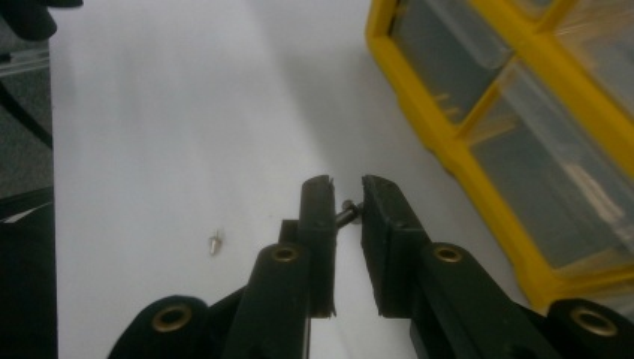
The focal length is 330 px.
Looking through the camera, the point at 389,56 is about 28.5cm away.
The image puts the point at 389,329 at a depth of 20.7cm.
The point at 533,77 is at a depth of 16.9cm.
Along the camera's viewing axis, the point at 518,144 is 20.3cm out.
